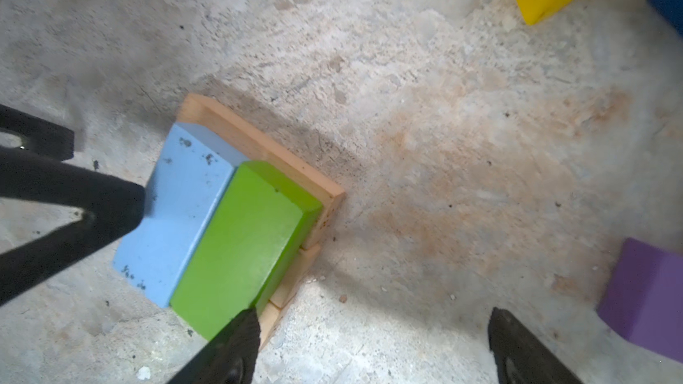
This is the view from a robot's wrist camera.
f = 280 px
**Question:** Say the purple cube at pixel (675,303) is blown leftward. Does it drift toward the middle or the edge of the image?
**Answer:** the middle

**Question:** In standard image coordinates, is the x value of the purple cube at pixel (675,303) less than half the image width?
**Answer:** no

